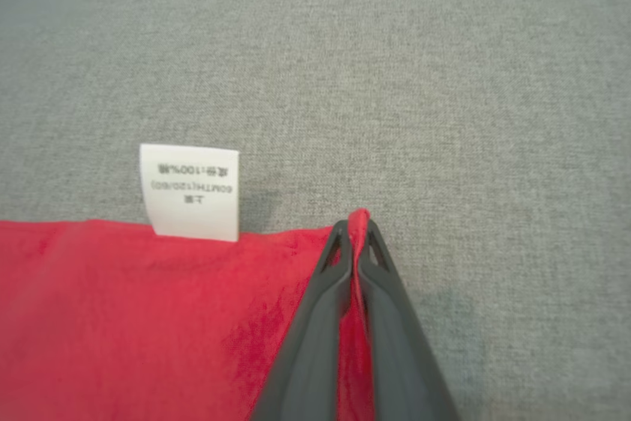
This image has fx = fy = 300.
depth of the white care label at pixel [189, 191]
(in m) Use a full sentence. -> Seen from the camera, the white care label at pixel [189, 191] lies at a depth of 0.089 metres.
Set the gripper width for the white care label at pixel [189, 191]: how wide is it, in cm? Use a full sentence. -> A grasp on the white care label at pixel [189, 191] requires a jaw opening of about 2.8 centimetres.
